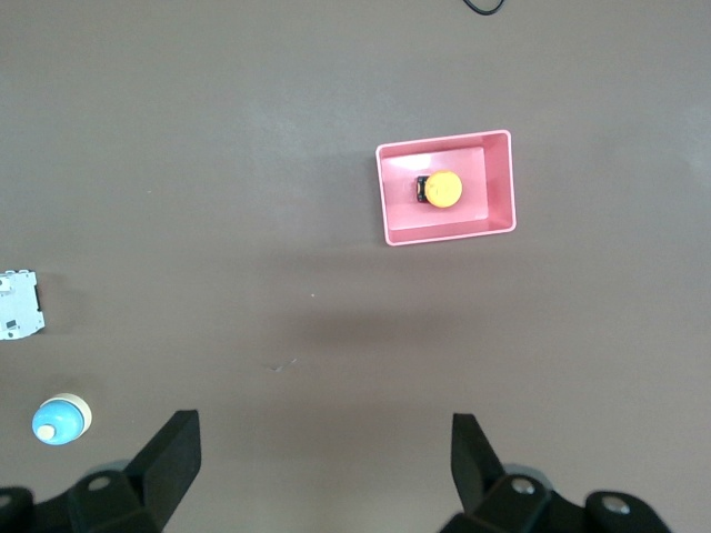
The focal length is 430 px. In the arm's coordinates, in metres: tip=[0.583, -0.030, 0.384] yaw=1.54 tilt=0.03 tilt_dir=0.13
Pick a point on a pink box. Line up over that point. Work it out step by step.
Pink box: pixel (480, 156)
Spot straight below the gripper: (345, 269)
Offset right in the picture: about 0.168 m
Offset up in the picture: about 0.137 m
Picture right, in the arm's axes = (cos(yaw), sin(yaw)) = (cos(1.54), sin(1.54)) = (0.031, 1.000)
Picture up, in the arm's axes = (-sin(yaw), cos(yaw)) = (-1.000, 0.031)
Move = offset right * picture right + offset up * picture up = 0.168 * (0.031, 1.000) + 0.137 * (-1.000, 0.031) = (-0.132, 0.172) m
Target = tip + move = (0.583, -0.030) + (-0.132, 0.172) = (0.451, 0.142) m
Length of the move = sqrt((-0.132)^2 + 0.172^2) = 0.217 m
Lined up before moving (within 0.02 m)? 0.217 >= 0.02, so no
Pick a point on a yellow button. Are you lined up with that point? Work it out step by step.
Yellow button: pixel (442, 185)
Spot straight below the gripper: (345, 269)
Offset right in the picture: about 0.106 m
Offset up in the picture: about 0.099 m
Picture right, in the arm's axes = (cos(yaw), sin(yaw)) = (cos(1.54), sin(1.54)) = (0.031, 1.000)
Picture up, in the arm's axes = (-sin(yaw), cos(yaw)) = (-1.000, 0.031)
Move = offset right * picture right + offset up * picture up = 0.106 * (0.031, 1.000) + 0.099 * (-1.000, 0.031) = (-0.096, 0.109) m
Target = tip + move = (0.583, -0.030) + (-0.096, 0.109) = (0.487, 0.079) m
Length of the move = sqrt((-0.096)^2 + 0.109^2) = 0.145 m
Lined up (within 0.02 m)? 0.145 >= 0.02, so no
